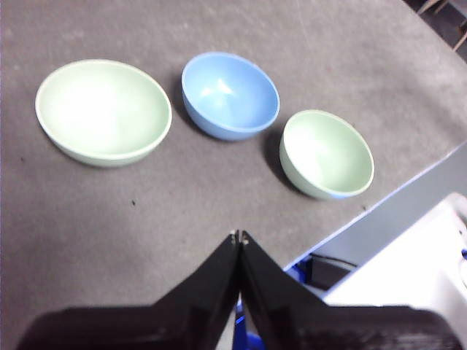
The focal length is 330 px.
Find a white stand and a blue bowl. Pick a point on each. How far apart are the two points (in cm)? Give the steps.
White stand: pixel (408, 262), depth ≈ 48.6 cm
Blue bowl: pixel (230, 96), depth ≈ 50.1 cm
Offset in the image plane ≈ 35.9 cm
Depth offset = 50.1 - 48.6 = 1.5 cm
Straight-line distance = √(offset in the image plane² + depth offset²) = √(35.9² + 1.5²) = 35.9 cm
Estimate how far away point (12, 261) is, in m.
0.306
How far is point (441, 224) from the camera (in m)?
0.547
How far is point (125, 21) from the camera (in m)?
0.517
